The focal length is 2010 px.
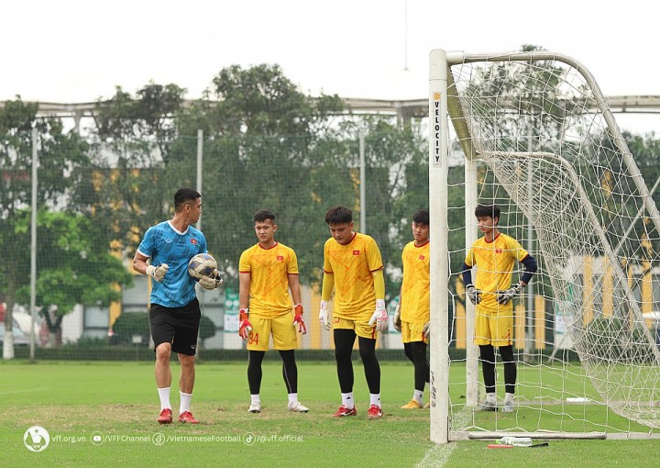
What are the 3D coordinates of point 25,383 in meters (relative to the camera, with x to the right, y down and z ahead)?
(-4.63, 2.26, 30.44)

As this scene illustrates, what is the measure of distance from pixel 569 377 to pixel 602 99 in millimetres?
14138

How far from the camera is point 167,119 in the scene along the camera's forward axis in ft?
180

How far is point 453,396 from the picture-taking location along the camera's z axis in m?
24.2

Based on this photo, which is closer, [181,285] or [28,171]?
[181,285]

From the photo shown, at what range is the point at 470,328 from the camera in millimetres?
21344

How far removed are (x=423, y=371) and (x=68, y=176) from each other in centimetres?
2886

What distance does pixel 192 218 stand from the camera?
703 inches

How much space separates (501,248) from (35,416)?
16.2ft

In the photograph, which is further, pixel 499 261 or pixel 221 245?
pixel 221 245

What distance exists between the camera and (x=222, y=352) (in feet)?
152

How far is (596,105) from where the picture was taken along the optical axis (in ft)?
50.7

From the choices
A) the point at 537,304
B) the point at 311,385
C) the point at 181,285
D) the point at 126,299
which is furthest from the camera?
the point at 126,299

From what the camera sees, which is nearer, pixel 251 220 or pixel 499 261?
pixel 499 261

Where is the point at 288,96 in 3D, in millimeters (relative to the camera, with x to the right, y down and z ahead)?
(-1116, -3668, 53687)

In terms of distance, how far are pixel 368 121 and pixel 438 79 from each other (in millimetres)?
32958

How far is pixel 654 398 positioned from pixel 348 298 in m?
3.28

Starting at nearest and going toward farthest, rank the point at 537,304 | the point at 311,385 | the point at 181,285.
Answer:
1. the point at 181,285
2. the point at 311,385
3. the point at 537,304

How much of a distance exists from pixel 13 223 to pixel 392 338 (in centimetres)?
944

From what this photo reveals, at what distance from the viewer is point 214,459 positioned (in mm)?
12547

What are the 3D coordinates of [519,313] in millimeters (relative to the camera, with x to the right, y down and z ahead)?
(3241, 1358, 34344)

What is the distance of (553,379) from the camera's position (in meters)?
30.4

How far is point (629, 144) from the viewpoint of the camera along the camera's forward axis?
4359 centimetres
